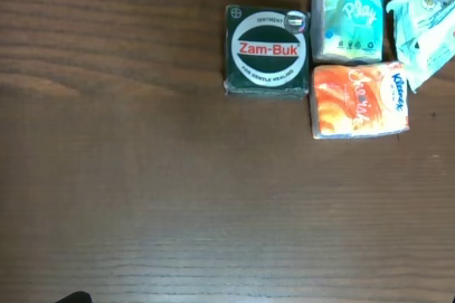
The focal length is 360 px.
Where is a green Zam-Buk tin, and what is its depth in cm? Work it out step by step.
Pixel: (267, 37)
Endpoints: (266, 95), (268, 9)
Apparent span = sqrt((268 - 266)^2 + (95 - 9)^2) = 86 px
Real span: about 6.4 cm
Distance from the camera = focal length * real span / apparent span = 360 * 6.4 / 86 = 26.8 cm
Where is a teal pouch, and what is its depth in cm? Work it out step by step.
Pixel: (347, 7)
Endpoints: (312, 22), (384, 24)
Apparent span = sqrt((384 - 312)^2 + (24 - 22)^2) = 72 px
Real span: about 5.3 cm
Distance from the camera = focal length * real span / apparent span = 360 * 5.3 / 72 = 26.5 cm
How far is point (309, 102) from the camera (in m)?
0.30
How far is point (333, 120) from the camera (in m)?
0.27
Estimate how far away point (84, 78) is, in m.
0.28
